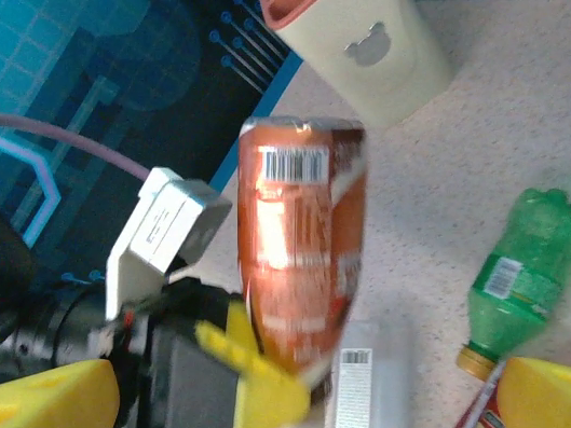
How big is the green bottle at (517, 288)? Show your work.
Physical size: about 15.9 cm
Edges: (473, 375), (566, 193)
Apparent size = sqrt((566 - 473)^2 + (375 - 193)^2) = 204 px
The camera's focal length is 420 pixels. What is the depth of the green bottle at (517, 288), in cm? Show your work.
Depth = focal length * physical size / apparent size = 420 * 15.9 / 204 = 32.7 cm
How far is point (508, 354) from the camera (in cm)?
33.7
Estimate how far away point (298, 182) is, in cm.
16.9
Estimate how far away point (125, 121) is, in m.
0.651
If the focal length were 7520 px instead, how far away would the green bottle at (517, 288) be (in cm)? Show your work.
Depth = focal length * physical size / apparent size = 7520 * 15.9 / 204 = 586.1 cm
